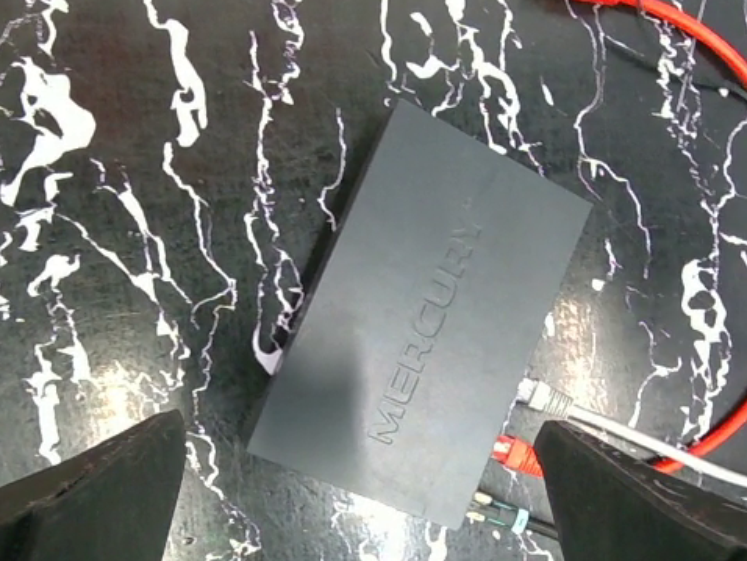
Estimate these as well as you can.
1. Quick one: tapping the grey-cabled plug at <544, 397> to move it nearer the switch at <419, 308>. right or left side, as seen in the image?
Right
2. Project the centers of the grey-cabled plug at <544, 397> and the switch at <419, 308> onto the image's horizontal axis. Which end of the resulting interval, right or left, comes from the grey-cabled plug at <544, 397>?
Right
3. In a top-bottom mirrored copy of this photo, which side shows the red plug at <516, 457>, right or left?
Right
